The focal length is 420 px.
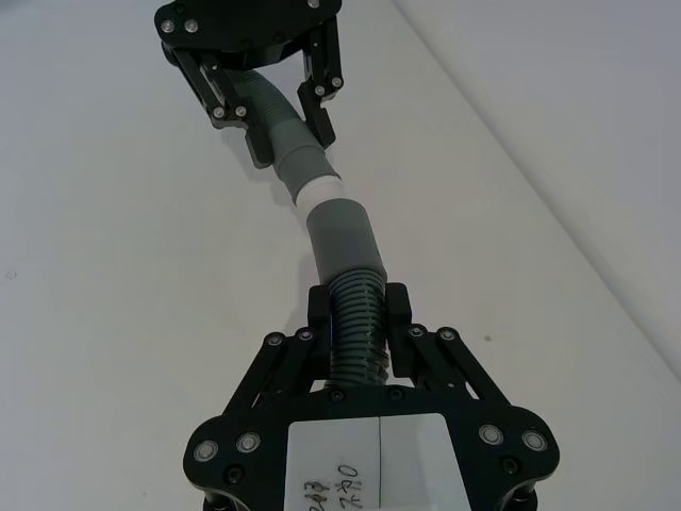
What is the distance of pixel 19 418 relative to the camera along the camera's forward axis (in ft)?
0.723

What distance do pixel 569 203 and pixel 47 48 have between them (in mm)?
491

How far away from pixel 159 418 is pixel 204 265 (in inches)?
3.94

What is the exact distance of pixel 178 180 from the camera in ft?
1.037

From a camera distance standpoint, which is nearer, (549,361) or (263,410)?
(263,410)

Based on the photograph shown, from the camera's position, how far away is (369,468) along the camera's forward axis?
100mm

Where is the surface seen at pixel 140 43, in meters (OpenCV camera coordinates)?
(-0.187, -0.198, 0.385)

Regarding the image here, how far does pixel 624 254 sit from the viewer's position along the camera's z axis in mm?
374

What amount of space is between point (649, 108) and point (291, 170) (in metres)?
0.321

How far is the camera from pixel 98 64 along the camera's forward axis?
1.185ft

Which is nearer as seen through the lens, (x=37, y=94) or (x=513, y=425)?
(x=513, y=425)

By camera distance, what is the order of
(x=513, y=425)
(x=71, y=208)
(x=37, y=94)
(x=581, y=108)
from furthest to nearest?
(x=581, y=108) → (x=37, y=94) → (x=71, y=208) → (x=513, y=425)

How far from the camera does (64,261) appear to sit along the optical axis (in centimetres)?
26.8

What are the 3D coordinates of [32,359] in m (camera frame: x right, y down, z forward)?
(-0.177, 0.059, 0.236)

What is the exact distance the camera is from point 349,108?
397mm

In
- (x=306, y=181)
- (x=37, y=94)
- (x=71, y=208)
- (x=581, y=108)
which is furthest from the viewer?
(x=581, y=108)

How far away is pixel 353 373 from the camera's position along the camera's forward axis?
0.151 metres

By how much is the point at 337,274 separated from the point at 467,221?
0.704 ft

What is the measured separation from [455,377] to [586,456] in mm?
203

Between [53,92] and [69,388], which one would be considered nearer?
[69,388]

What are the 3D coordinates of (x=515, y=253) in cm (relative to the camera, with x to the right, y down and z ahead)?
(14.4, -0.1, 34.6)

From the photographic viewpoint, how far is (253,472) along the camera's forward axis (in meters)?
0.101

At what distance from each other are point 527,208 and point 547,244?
4.0 centimetres
